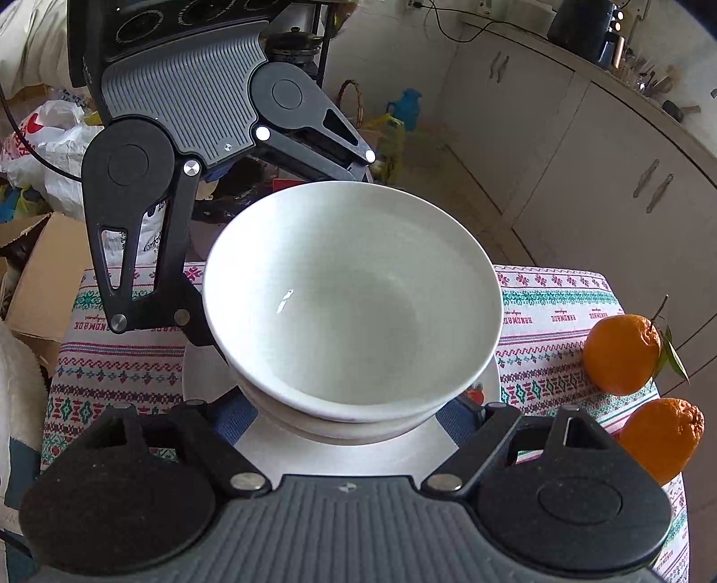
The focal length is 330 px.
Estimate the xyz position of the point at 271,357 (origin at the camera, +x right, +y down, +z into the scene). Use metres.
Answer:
(-0.030, 0.020, 0.131)

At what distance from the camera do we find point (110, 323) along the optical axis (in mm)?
108

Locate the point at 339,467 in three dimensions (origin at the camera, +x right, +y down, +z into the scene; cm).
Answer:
(-0.4, 8.5, 16.4)

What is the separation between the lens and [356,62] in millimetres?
1277

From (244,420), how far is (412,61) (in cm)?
176.1

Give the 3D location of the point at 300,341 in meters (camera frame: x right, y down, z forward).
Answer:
(-0.020, 0.014, 0.140)

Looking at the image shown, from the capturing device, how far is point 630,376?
0.21 meters

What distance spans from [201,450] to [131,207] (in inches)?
3.79

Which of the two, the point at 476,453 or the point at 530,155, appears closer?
the point at 476,453

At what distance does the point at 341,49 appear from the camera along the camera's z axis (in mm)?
1212

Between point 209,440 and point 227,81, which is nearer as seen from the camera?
point 209,440

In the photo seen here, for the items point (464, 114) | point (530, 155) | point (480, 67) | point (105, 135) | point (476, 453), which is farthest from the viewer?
point (464, 114)

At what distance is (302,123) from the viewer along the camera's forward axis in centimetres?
15.0

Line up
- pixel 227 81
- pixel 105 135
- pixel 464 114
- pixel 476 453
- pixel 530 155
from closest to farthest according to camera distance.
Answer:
pixel 476 453 → pixel 105 135 → pixel 227 81 → pixel 530 155 → pixel 464 114

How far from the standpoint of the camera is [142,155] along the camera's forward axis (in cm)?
10.6

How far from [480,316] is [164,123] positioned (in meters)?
0.15

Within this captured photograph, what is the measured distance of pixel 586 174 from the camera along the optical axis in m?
0.79

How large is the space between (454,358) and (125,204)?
13.8 cm

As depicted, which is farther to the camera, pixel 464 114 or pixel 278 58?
pixel 464 114

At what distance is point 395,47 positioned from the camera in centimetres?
122.7

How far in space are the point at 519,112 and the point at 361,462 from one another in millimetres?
1358

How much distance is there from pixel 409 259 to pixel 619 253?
970 millimetres

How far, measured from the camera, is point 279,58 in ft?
3.50
